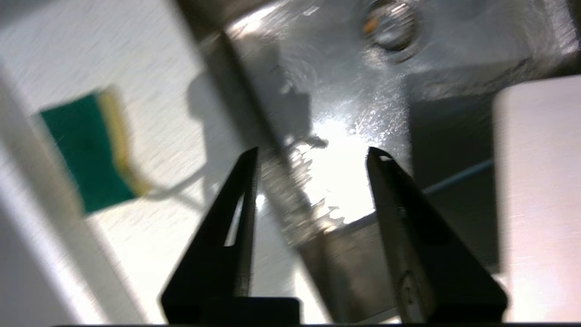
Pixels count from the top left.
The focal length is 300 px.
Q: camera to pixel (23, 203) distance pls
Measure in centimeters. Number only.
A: 22.0
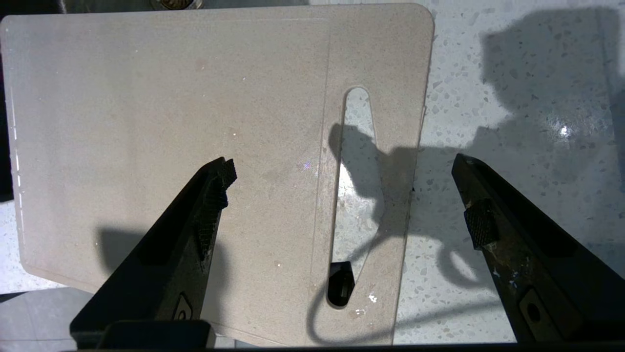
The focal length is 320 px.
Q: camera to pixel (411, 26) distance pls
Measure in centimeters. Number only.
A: 17.5
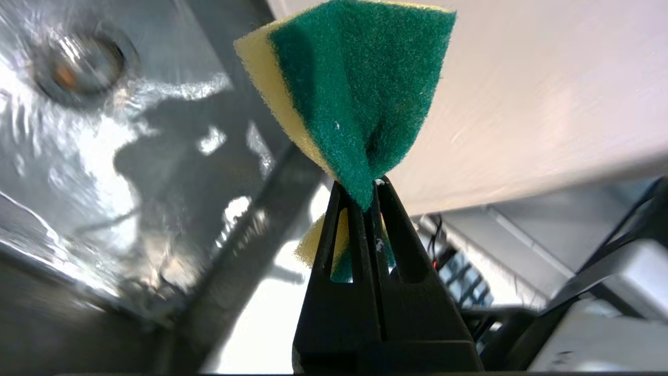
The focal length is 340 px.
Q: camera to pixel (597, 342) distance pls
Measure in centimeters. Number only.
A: 30.5
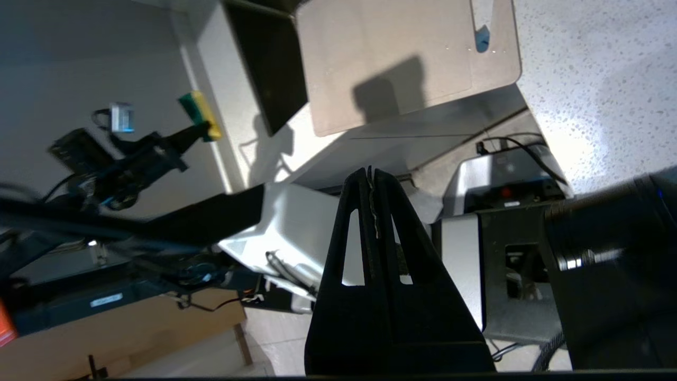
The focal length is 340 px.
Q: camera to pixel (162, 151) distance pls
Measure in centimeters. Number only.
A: 52.3
